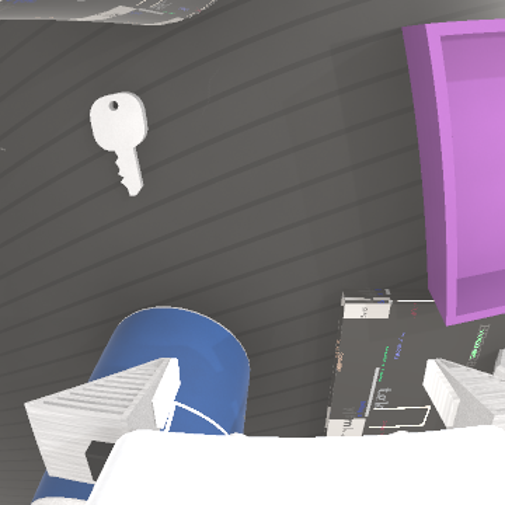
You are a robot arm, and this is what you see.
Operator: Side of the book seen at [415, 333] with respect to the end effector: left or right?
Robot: right
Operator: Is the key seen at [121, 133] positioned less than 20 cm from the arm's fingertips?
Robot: yes
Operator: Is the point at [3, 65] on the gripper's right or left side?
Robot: left
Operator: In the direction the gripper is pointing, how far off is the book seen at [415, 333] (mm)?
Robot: approximately 53 mm
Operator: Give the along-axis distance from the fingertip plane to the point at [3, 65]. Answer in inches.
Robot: approximately 1.6 in
